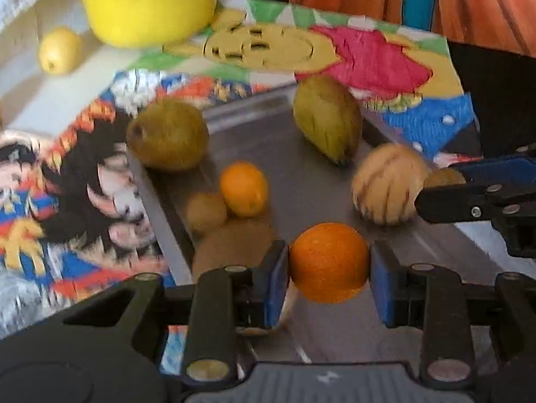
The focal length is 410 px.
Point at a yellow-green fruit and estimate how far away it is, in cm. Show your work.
Location: (326, 113)
Opposite edges: (298, 85), (358, 144)
Size in the image = √((358 − 298)² + (144 − 85)²) = 84 px
True size ≈ 6.6 cm
Distance from the camera = focal length × true size / size in the image = 410 × 6.6 / 84 = 32.2 cm
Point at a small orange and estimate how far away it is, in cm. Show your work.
Location: (329, 258)
Opposite edges: (329, 223), (329, 302)
Size in the image = 302 − 223 = 79 px
True size ≈ 2.9 cm
Distance from the camera = focal length × true size / size in the image = 410 × 2.9 / 79 = 15.1 cm
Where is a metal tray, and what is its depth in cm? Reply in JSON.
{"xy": [256, 128], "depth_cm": 35.0}
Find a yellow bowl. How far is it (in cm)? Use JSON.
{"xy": [136, 15], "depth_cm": 40.0}
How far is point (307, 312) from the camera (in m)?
0.219
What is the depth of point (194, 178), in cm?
29.5
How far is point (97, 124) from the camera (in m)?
0.333
